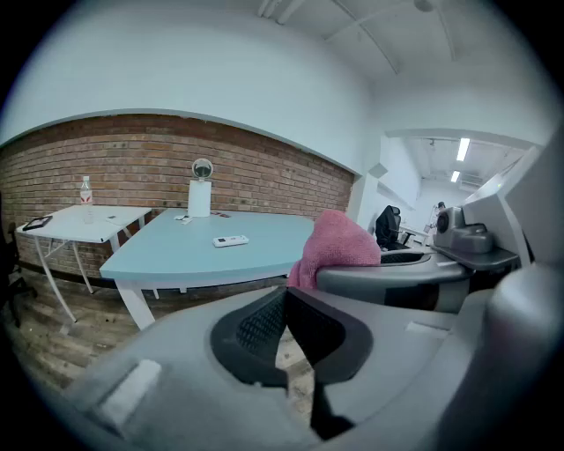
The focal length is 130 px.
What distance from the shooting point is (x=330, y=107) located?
1.11m

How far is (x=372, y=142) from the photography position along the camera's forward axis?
57.90 inches

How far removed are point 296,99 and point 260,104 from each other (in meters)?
0.37

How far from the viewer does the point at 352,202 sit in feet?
5.76

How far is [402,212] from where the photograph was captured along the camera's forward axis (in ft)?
10.23

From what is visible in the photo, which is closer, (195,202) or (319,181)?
(195,202)

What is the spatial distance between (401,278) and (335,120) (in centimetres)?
166.6

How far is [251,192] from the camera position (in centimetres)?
109.4

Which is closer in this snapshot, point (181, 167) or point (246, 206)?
point (181, 167)

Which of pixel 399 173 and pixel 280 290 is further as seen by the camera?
pixel 399 173

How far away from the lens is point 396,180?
221.9cm

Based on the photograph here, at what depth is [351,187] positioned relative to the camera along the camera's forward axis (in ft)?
5.78

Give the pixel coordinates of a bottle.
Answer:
(85, 189)

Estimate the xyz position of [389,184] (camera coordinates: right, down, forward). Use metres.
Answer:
(1.952, -0.680, 2.062)

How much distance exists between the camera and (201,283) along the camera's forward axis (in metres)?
0.29

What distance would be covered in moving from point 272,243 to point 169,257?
1.234ft

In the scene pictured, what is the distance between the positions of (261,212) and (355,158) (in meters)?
1.34

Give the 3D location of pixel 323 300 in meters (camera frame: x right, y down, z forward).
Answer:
(0.027, 0.054, 0.080)
